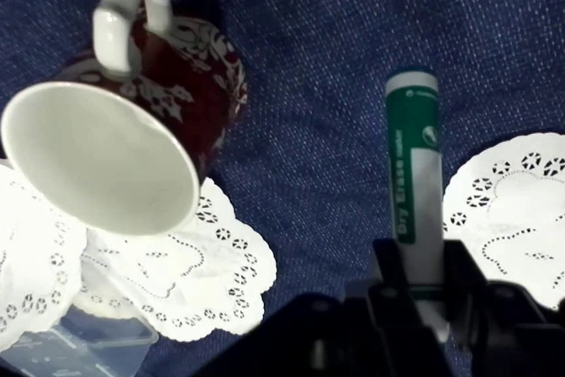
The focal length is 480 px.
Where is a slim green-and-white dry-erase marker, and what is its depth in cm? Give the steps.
Location: (411, 91)
Edges: (410, 69), (420, 295)
Size in pixels = sqrt((420 - 410)**2 + (295 - 69)**2) = 226 px
Actual size ~ 7.9 cm
Depth = focal length * actual size / size in pixels = 480 * 7.9 / 226 = 16.8 cm
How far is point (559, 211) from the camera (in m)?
0.333
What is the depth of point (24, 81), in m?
0.307
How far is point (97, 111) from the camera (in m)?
0.264
